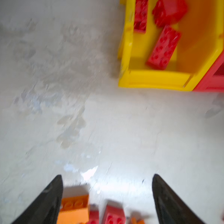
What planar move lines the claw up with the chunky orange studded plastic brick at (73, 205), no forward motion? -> 5.4 cm to the left / 13.1 cm down
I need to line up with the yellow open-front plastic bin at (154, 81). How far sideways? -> 6.9 cm to the right
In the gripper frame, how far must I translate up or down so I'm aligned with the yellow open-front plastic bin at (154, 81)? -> 3.8 cm up
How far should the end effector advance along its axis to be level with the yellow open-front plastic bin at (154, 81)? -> about 12.2 cm
